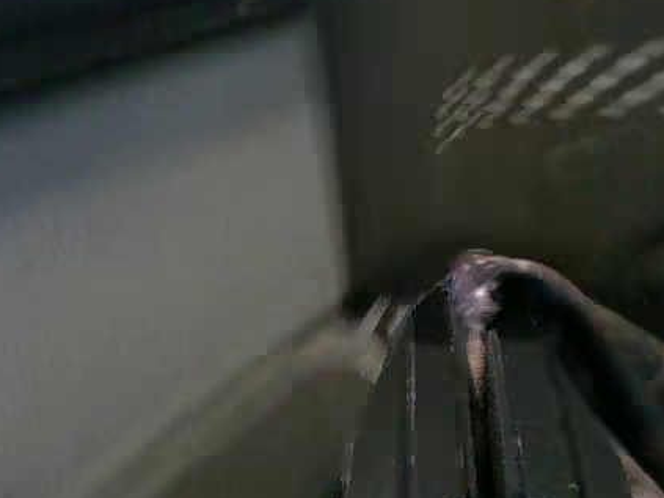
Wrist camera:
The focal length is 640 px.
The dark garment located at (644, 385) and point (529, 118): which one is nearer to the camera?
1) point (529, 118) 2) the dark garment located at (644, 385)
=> 2
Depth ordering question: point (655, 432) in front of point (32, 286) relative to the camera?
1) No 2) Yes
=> 2
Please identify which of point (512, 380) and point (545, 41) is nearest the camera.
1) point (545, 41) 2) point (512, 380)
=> 2
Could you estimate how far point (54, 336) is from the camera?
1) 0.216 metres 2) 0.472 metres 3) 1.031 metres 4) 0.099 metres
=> 2
